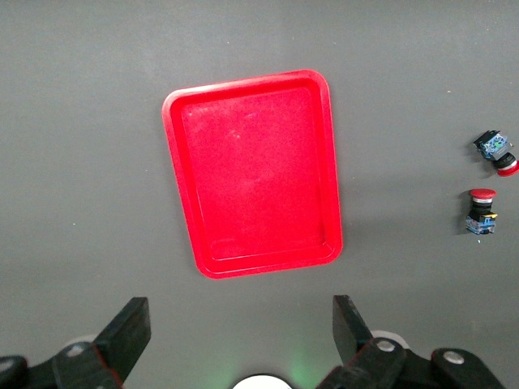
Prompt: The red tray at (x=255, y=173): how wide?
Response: 267 mm.

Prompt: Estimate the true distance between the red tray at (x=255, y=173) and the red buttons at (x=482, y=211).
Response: 405 mm.

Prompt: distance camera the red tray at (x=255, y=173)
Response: 549 mm.

